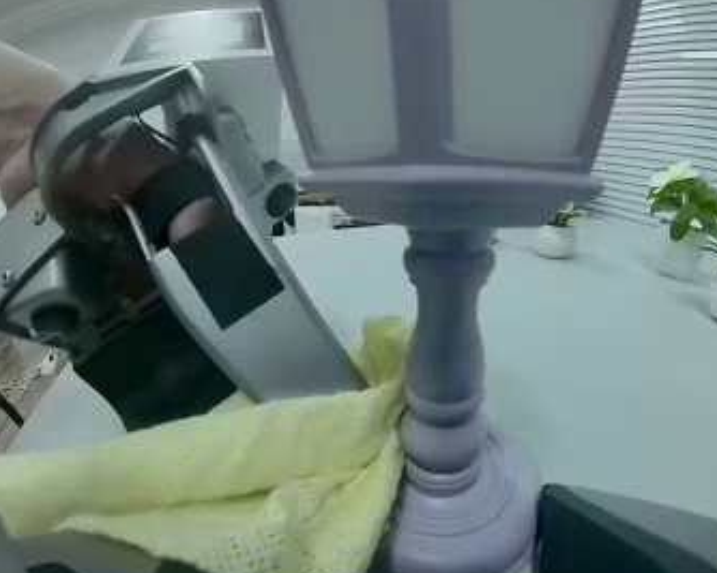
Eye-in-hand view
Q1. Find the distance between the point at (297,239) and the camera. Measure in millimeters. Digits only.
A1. 585

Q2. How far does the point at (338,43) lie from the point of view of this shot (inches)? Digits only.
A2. 1.6

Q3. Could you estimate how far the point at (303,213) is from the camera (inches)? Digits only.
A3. 50.9

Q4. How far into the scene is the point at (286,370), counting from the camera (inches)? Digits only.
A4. 3.3

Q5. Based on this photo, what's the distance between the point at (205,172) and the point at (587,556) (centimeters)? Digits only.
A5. 14.5

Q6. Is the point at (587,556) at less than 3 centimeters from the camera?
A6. no

